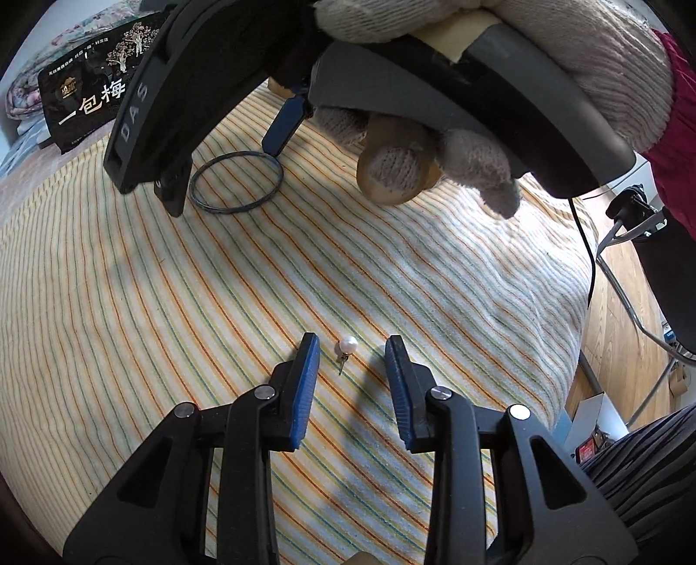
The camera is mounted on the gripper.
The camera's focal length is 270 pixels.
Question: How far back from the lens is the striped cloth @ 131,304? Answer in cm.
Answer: about 11.1 centimeters

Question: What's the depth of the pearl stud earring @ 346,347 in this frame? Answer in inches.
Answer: about 4.8 inches

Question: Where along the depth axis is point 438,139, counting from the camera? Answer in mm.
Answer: about 76 millimeters

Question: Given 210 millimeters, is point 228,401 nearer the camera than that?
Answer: yep

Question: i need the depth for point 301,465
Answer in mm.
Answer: about 92 millimeters

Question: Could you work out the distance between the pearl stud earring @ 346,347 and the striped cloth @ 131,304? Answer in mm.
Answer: about 120 millimeters

